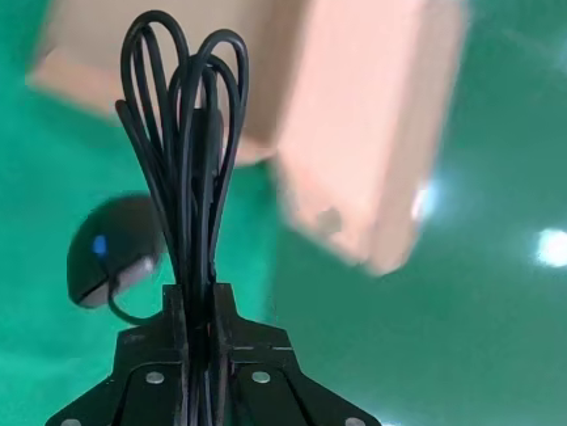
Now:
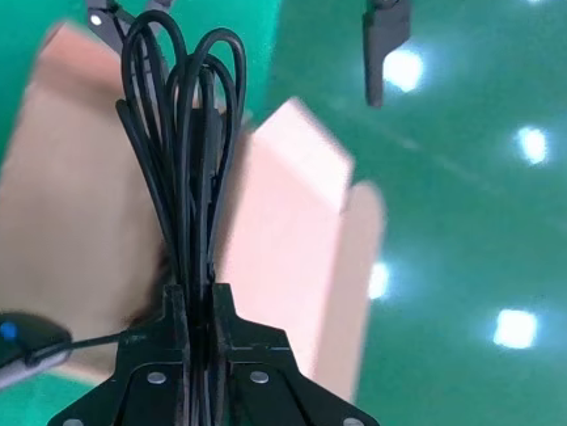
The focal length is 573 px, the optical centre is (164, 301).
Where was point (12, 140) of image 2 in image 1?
out of view
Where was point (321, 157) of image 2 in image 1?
out of view
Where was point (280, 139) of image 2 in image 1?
out of view
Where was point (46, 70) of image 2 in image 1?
out of view
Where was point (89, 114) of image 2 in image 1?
out of view
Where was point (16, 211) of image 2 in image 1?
out of view
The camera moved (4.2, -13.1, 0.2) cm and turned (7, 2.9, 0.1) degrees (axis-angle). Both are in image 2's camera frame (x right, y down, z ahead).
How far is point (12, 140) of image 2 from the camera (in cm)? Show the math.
Match in image 1: out of view, so can't triangulate
Estimated depth ≈ 43.6 cm
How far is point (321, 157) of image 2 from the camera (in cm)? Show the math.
Match in image 1: out of view, so can't triangulate
Estimated depth ≈ 56.4 cm
